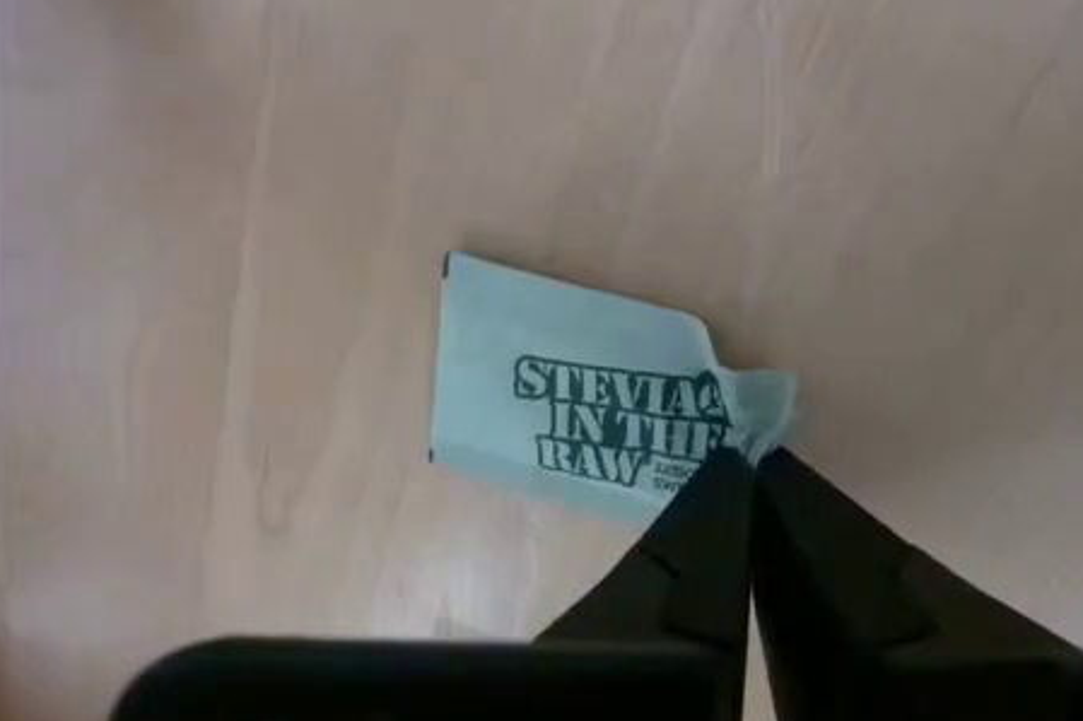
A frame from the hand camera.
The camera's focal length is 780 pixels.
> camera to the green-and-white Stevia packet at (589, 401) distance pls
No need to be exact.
approximately 11 centimeters
